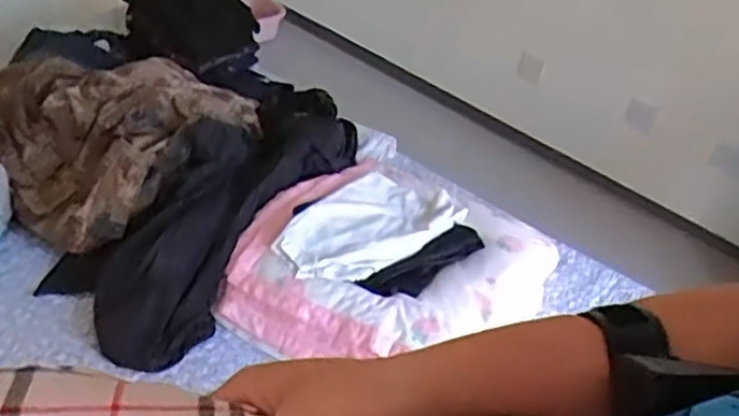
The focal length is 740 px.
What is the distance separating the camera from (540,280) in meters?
1.442

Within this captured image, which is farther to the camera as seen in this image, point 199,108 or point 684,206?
point 684,206

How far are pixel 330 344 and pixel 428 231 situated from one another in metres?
0.280

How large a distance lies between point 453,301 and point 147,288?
0.498 meters

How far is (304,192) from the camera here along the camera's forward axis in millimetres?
1384

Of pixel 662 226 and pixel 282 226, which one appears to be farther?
pixel 662 226

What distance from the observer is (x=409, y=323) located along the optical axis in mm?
1140

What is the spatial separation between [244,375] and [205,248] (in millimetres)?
911

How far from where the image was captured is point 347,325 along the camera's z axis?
117.3 centimetres

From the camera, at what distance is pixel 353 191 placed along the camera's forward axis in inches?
55.59

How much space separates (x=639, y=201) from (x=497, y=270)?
1513 mm

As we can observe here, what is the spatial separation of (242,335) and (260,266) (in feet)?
0.405

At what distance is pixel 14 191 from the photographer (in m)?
1.461

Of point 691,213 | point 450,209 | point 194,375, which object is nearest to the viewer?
point 194,375

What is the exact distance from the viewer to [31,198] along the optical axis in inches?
58.74

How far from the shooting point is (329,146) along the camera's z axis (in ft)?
5.198

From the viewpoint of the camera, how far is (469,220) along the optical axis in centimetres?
139.4

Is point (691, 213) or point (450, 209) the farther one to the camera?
point (691, 213)

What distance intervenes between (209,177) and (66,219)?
10.41 inches

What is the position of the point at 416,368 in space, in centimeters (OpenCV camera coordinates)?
(2.3, 7.9, 36.4)

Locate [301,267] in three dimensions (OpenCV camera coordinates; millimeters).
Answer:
(-112, 98, 1227)

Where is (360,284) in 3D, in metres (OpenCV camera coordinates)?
(-0.014, 0.125, 1.219)

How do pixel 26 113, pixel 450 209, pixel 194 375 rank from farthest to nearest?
pixel 26 113 > pixel 450 209 > pixel 194 375
